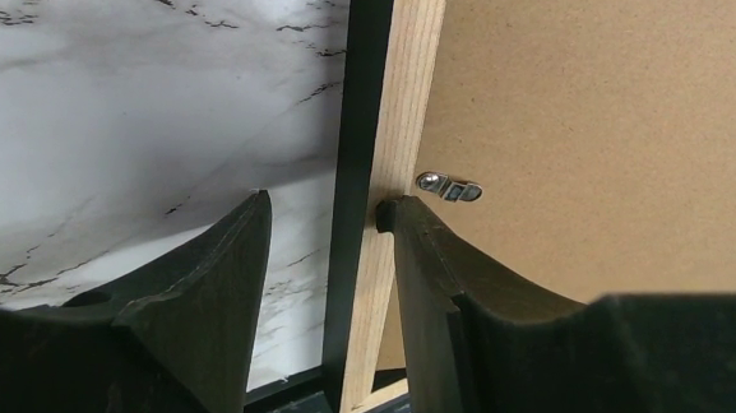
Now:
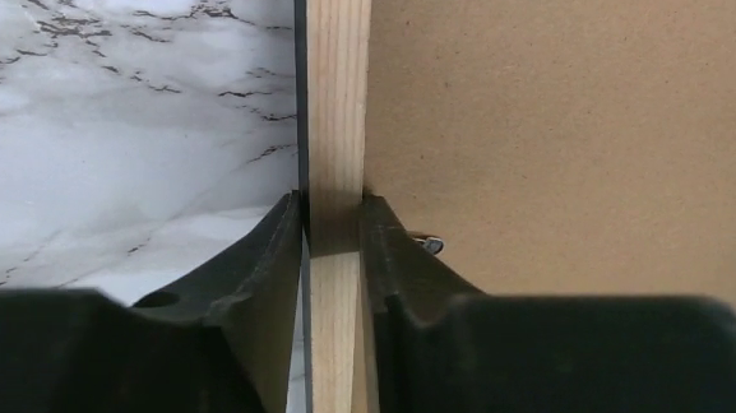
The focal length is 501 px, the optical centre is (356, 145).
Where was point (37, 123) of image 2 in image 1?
[75, 70]
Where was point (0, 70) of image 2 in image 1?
[34, 6]
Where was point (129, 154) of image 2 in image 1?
[176, 102]
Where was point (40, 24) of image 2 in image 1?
out of view
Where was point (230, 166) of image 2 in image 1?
[279, 109]
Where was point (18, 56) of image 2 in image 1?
out of view
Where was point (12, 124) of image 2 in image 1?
[44, 73]
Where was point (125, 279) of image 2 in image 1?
[160, 245]
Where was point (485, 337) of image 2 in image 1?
on the gripper
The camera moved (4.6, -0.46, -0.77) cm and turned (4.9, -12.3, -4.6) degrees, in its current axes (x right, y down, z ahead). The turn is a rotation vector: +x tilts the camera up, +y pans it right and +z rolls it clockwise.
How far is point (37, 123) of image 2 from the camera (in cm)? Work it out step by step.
In image 1: (75, 70)
Lens distortion: small
Corrected for the turn = (75, 70) rotated by (-4.9, 12.3, 4.6) degrees = (209, 102)
Disparity in x = 209 - 37 = 172 px
Pixels from centre = 209 - 356 = -147 px
Depth = (focal length × move right - pixels from centre × move ahead) / disparity = (501 × 4.6 - (-147) × (-0.77)) / 172 = (2304.6 - 113.19) / 172 = 2191.41 / 172 = 12.7 cm
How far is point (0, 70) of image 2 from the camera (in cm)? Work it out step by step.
In image 1: (34, 6)
Lens distortion: small
Corrected for the turn = (34, 6) rotated by (-4.9, 12.3, 4.6) degrees = (183, 44)
Disparity in x = 183 - 0 = 183 px
Pixels from centre = 183 - 356 = -173 px
Depth = (focal length × move right - pixels from centre × move ahead) / disparity = (501 × 4.6 - (-173) × (-0.77)) / 183 = (2304.6 - 133.21) / 183 = 2171.39 / 183 = 11.9 cm
